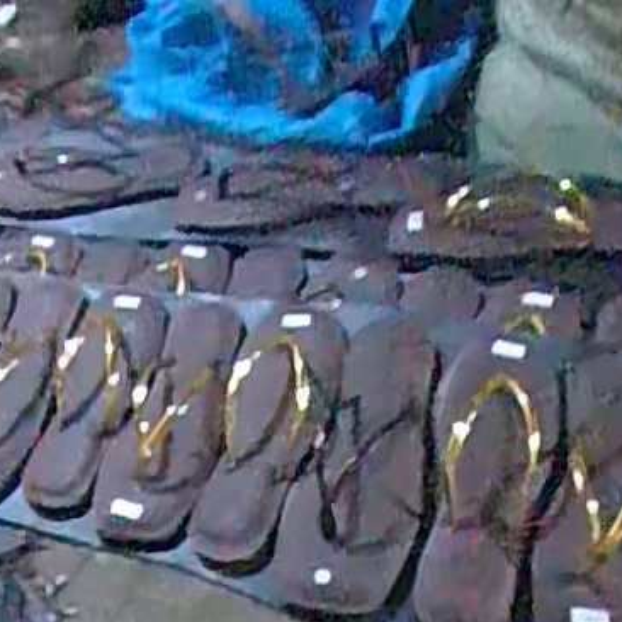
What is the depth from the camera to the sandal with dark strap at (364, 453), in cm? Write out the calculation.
Edge pixels: (421, 329), (310, 610)
True span parallel to the image plane ≈ 24.1 cm
Apparent span = √((421 - 310)² + (610 - 329)²) = 302 px
Focal length ≈ 1080 px
Distance from the camera = focal length · true span / apparent span = 1080 · 24.1 / 302 = 86.2 cm
